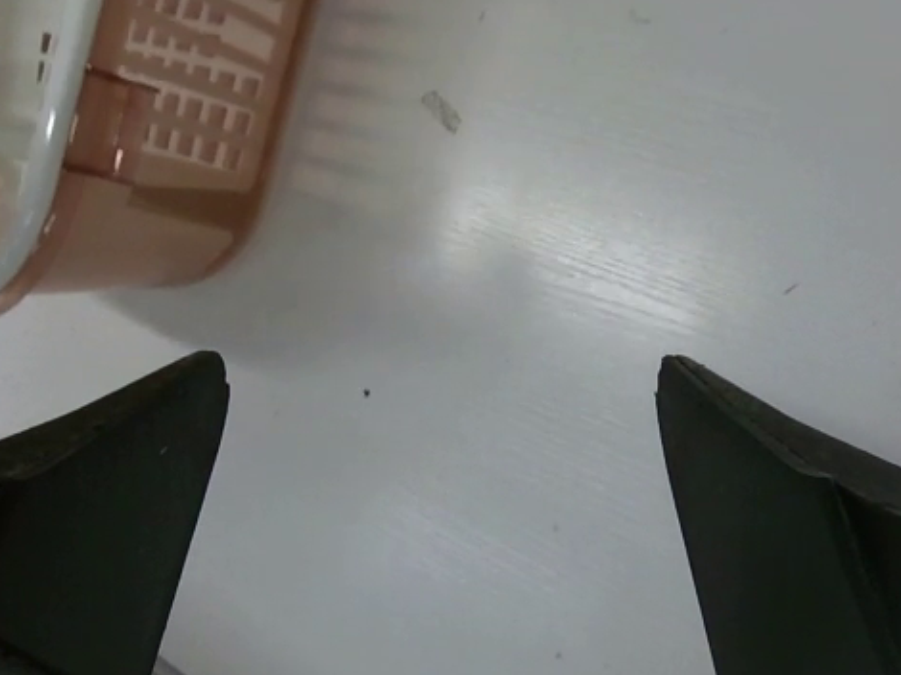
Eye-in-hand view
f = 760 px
Only counting the approach direction, the dish rack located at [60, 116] is forward of the fingertip plane by 173 millimetres.
The lateral move that lines the hand up with the dish rack is 168 millimetres to the left.
